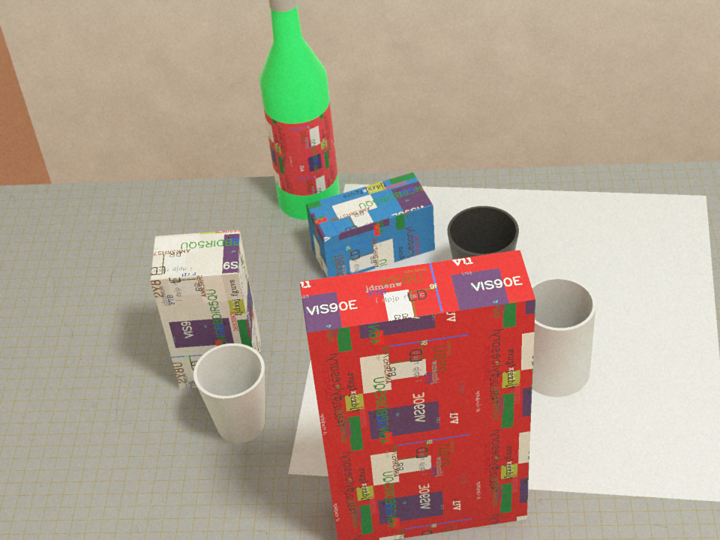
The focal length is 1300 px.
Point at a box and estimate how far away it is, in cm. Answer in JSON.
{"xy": [371, 226], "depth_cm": 145.4}
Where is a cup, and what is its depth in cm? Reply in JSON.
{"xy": [232, 379], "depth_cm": 134.9}
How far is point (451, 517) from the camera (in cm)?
123.5
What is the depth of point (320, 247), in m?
1.48
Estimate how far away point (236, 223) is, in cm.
157.3
